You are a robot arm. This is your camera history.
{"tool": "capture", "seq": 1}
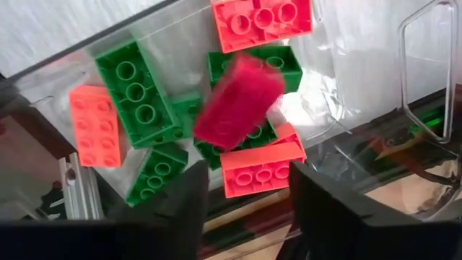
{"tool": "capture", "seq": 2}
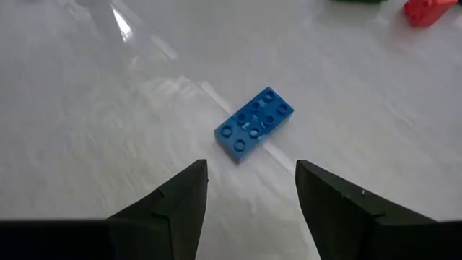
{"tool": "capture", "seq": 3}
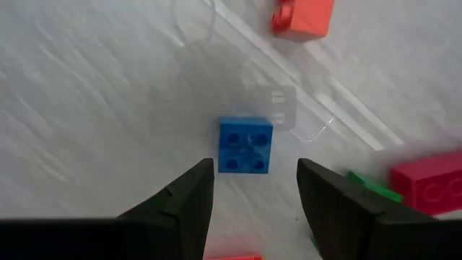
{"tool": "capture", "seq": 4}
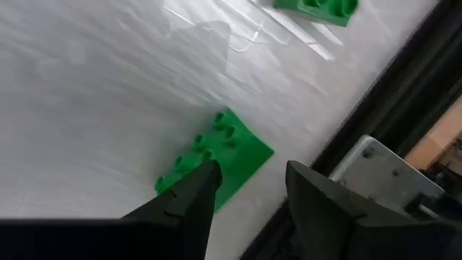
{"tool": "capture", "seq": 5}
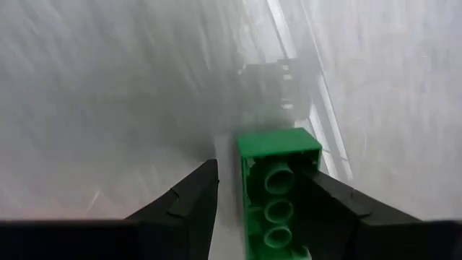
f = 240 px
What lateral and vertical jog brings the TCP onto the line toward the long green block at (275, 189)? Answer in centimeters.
right: 0.8 centimetres; down: 0.1 centimetres

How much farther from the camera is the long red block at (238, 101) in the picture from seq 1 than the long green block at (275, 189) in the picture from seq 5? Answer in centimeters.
3.0 centimetres

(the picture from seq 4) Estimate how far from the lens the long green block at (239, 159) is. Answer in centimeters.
10.9 centimetres

